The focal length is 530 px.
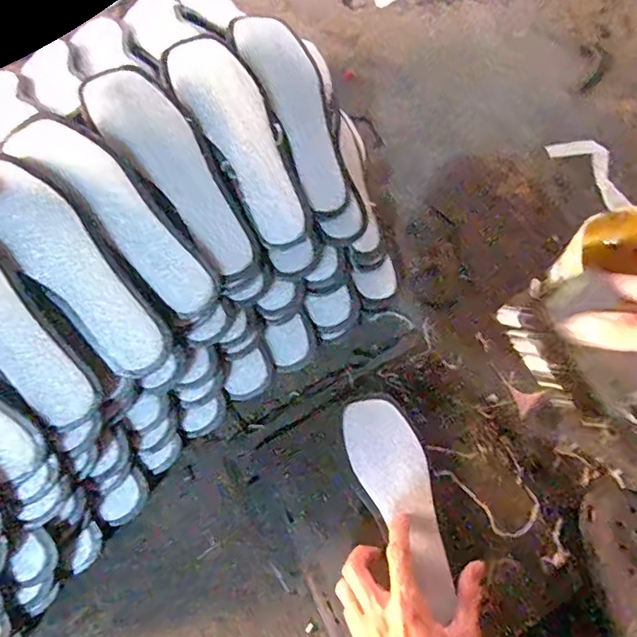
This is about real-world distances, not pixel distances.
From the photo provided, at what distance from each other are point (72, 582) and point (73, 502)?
0.351 ft

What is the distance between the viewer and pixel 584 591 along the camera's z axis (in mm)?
508

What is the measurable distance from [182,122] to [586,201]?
56.2cm

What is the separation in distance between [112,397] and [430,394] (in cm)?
34.7

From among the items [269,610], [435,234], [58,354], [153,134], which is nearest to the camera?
[58,354]

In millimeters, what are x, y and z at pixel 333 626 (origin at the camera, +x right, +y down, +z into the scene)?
(14, 299, 515)

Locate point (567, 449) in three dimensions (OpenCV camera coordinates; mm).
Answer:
(281, 147, 596)

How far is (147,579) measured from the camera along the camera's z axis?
55.4 centimetres

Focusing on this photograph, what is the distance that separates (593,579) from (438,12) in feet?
2.907

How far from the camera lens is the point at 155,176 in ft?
1.645

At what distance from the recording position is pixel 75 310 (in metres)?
0.471

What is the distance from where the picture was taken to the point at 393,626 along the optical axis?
1.418 feet

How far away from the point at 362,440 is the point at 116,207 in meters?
0.334

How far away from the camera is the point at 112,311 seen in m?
0.474

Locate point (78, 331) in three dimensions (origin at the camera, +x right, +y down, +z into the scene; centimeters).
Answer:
(-21.5, 1.2, 47.3)

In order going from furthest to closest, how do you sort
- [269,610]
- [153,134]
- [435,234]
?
1. [435,234]
2. [269,610]
3. [153,134]

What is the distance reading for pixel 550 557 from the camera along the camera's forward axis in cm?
52.5

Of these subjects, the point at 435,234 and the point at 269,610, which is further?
the point at 435,234

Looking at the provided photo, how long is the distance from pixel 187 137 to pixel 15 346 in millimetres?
247

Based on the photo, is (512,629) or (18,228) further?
(512,629)

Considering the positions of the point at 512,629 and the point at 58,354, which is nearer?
the point at 58,354

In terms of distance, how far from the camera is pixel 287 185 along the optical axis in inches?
21.20

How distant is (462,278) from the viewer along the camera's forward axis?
699 mm
